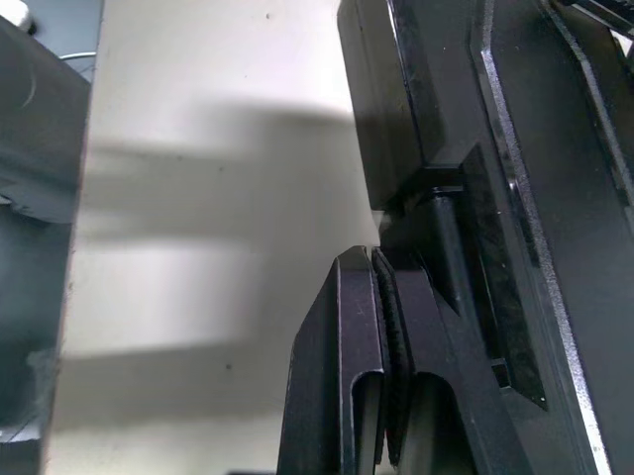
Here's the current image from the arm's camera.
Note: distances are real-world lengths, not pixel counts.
**Next, the distance between pixel x=618, y=397 and pixel x=111, y=358.**
109 millimeters

**Does the camera see pixel x=347, y=14 at a greater distance than pixel x=177, y=452? Return a boolean.**
True

**Give me the depth of pixel x=111, y=358.**
86 millimeters

**Any idea how far pixel x=117, y=444 is from pixel x=488, y=234?**
90 millimeters

**How far is pixel x=488, y=234 from me, looking through this camera?**
80 millimeters

